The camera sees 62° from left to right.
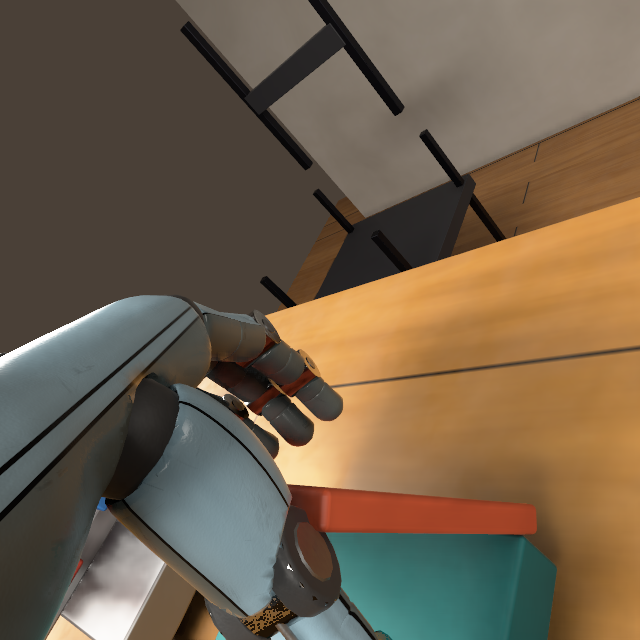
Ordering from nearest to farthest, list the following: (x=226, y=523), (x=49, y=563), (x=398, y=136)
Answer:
(x=49, y=563)
(x=226, y=523)
(x=398, y=136)

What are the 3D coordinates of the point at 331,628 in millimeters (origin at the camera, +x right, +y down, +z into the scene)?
(3, 68, 116)

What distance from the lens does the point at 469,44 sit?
217.3cm

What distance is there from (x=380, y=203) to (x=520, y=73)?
1043 mm

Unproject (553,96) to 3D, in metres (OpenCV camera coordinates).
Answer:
(0.977, -0.935, 2.206)

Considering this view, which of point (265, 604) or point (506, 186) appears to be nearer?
point (265, 604)

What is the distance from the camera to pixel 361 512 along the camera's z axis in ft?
0.42

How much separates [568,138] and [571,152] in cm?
12.1

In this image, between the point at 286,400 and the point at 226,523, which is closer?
the point at 226,523

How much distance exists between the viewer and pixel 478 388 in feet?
0.94

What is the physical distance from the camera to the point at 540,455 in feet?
0.77

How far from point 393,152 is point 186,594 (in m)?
2.67

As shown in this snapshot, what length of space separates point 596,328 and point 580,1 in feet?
7.13

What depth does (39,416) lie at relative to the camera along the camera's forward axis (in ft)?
0.24

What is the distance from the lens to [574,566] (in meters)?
0.20

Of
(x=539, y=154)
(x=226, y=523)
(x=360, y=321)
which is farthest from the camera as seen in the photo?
(x=539, y=154)

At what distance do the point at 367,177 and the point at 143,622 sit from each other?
2.83 m

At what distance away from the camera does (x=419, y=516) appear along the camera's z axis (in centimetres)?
14.3

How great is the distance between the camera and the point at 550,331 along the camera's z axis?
0.28 m

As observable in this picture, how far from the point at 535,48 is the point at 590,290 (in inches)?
87.25

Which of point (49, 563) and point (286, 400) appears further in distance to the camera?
point (286, 400)

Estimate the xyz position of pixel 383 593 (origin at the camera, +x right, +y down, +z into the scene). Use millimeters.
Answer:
(24, 102, 197)

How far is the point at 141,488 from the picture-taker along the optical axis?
0.324 feet
